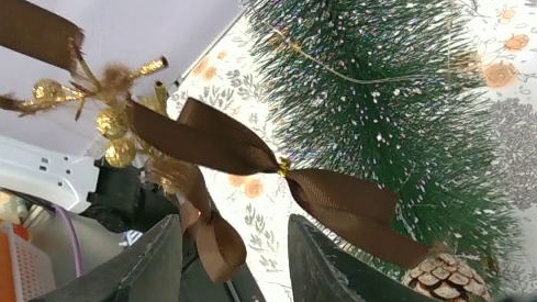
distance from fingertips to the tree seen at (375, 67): 9.6 cm
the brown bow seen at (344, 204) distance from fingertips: 6.1 cm
